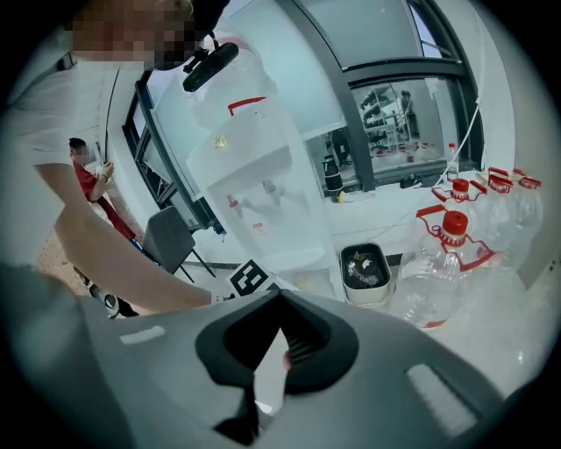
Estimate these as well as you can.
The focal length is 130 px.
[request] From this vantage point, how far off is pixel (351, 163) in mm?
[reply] The camera is 738 mm from pixel (351, 163).
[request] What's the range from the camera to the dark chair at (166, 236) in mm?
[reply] Around 702 mm.
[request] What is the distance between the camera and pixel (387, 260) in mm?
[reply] It's 582 mm away.
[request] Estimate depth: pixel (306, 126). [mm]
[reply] Its depth is about 656 mm.
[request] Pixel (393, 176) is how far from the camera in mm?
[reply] It's about 612 mm away.
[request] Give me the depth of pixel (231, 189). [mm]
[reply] I'd say 318 mm.
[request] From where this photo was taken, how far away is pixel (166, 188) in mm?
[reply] Close to 1247 mm.
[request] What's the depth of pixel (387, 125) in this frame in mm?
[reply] About 543 mm.
